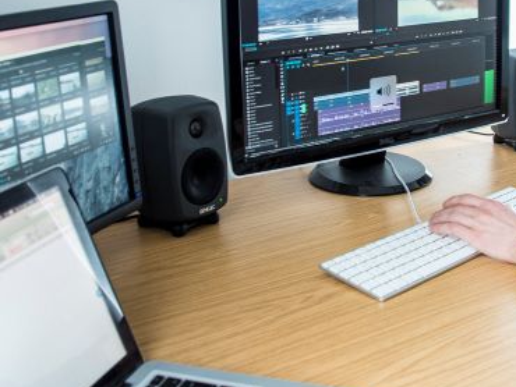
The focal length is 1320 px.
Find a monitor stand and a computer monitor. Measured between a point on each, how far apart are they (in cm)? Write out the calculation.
Monitor stand: pixel (370, 174), depth ≈ 253.4 cm
Computer monitor: pixel (360, 52), depth ≈ 245.2 cm
Offset in the image plane ≈ 23.5 cm
Depth offset = 253.4 − 245.2 = 8.2 cm
Straight-line distance = √(offset in the image plane² + depth offset²) = √(23.5² + 8.2²) = 24.9 cm
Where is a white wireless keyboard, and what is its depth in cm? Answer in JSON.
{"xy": [423, 252], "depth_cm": 218.1}
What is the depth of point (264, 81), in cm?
235.3
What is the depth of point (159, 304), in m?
2.074
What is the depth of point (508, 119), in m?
2.697
